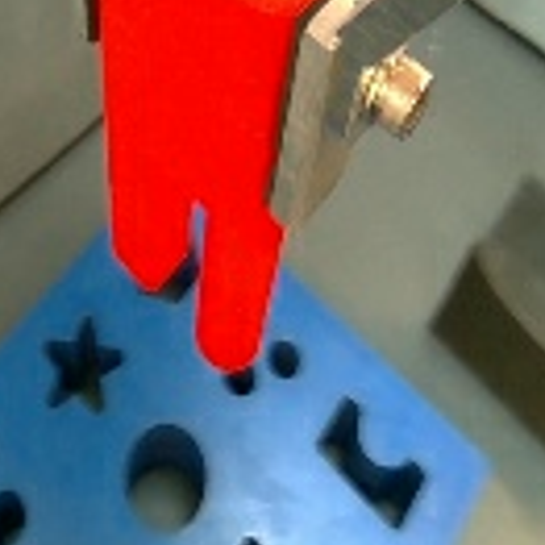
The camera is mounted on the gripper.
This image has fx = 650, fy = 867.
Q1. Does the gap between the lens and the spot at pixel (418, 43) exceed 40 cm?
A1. Yep.

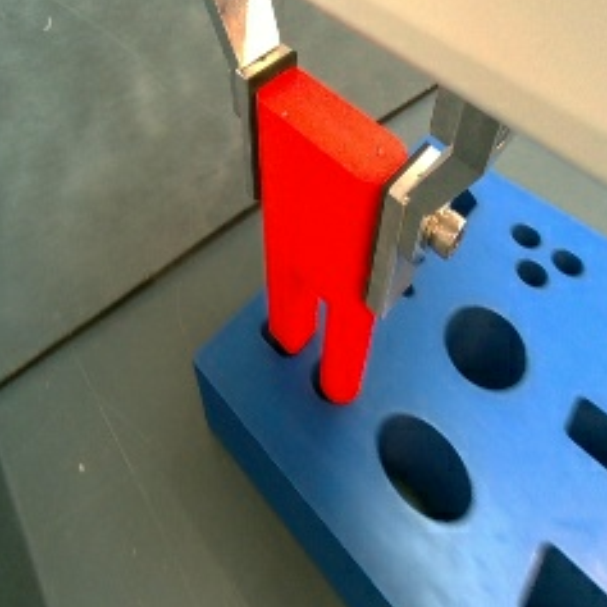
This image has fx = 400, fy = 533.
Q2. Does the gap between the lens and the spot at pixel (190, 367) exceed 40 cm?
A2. Nope.

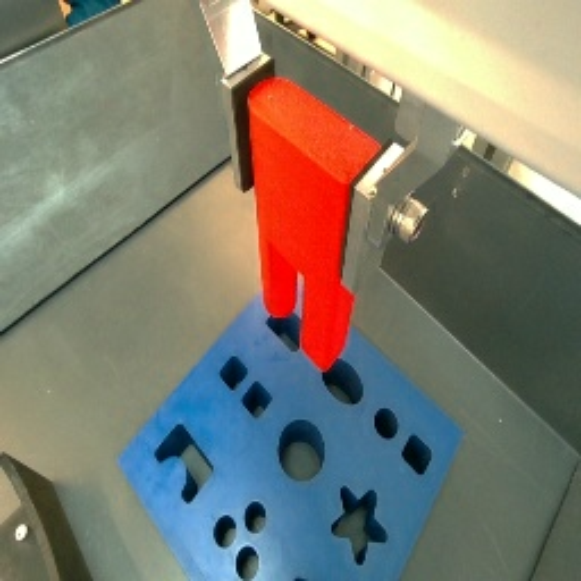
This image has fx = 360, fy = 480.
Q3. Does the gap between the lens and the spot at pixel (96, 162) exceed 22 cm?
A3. Yep.

